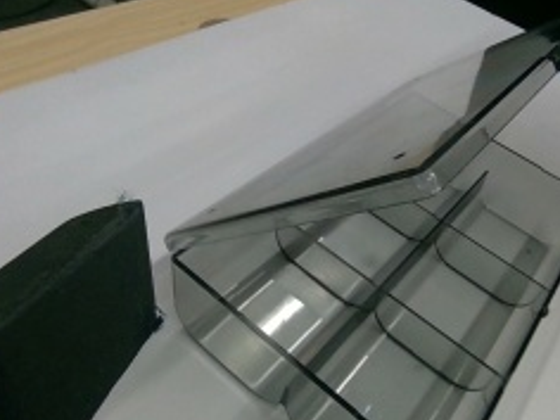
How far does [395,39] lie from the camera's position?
440 millimetres

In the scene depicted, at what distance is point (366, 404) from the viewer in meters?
0.212

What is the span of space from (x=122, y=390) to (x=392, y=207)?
164 millimetres

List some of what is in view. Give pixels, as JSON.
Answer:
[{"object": "lid", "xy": [376, 143]}]

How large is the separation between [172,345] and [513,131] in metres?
0.286

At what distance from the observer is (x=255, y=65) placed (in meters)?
0.380

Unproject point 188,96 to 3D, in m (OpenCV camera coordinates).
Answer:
(-0.058, -0.074, 0.344)

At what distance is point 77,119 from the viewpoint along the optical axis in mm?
314

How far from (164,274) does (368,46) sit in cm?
27.6

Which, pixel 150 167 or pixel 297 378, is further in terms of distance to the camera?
pixel 150 167

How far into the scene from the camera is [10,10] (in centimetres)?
160.0

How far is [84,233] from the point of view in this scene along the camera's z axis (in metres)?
0.079

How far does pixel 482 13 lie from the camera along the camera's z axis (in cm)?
51.2

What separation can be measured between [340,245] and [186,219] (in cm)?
8.0

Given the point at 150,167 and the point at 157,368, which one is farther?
the point at 150,167

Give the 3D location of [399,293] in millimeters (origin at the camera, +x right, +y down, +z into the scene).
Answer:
(59, 41, 251)

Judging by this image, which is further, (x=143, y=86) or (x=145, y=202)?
(x=143, y=86)

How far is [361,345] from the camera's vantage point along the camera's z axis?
23.0 centimetres
